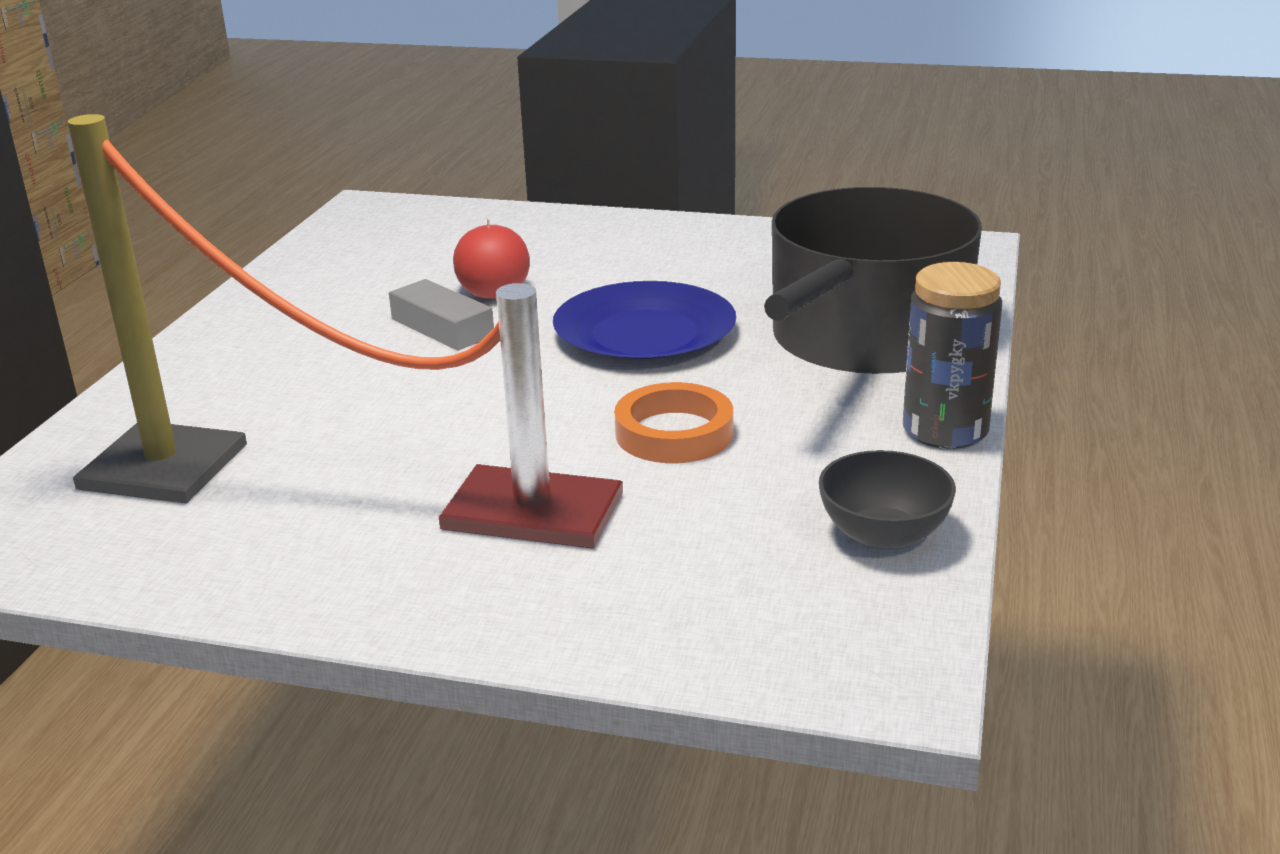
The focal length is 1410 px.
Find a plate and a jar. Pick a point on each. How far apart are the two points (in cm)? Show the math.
Plate: pixel (644, 319), depth ≈ 144.6 cm
Jar: pixel (952, 354), depth ≈ 115.7 cm
Difference in the image plane ≈ 25.6 cm
Depth difference = 144.6 − 115.7 = 28.9 cm
Distance = √(difference in the image plane² + depth difference²) = √(25.6² + 28.9²) = 38.6 cm
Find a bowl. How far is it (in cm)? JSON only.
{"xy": [886, 496], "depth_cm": 112.3}
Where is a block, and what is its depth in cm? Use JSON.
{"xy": [441, 314], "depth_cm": 140.2}
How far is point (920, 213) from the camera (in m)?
1.439
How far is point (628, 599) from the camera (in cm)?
103.0
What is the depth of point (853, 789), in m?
2.103
